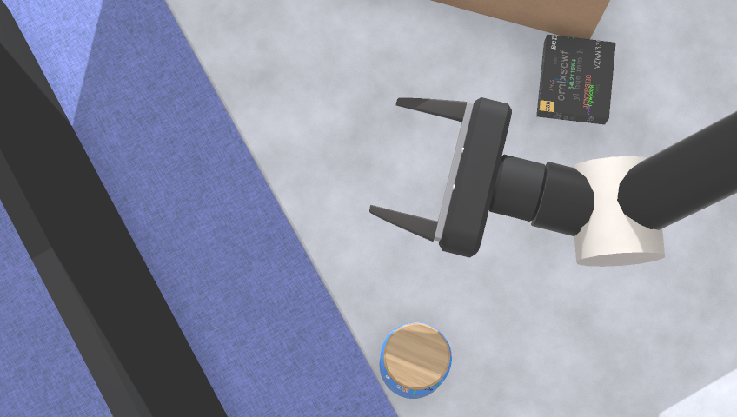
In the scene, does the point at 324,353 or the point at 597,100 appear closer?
the point at 597,100

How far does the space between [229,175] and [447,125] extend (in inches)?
30.99

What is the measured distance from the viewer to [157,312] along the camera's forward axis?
1809mm

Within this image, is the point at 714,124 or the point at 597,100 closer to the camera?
the point at 714,124

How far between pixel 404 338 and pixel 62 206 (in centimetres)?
41.4

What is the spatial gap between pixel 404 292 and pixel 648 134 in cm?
29.7

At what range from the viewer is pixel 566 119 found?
4.449 ft

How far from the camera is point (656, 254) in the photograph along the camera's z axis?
3.808ft

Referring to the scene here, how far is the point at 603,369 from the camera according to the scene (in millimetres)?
1311

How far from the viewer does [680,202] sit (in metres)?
1.115

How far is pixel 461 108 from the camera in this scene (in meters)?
1.193

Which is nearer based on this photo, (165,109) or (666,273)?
(666,273)

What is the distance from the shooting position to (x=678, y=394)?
1.306 metres

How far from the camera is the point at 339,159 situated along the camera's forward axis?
135.2cm

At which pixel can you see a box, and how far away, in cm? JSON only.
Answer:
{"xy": [576, 79], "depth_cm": 134.1}

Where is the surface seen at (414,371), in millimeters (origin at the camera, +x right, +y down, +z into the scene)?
(41, 146, 1198)

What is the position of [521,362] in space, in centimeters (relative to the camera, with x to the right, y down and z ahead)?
(15.0, 15.2, 131.2)

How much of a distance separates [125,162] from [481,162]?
3.426 ft
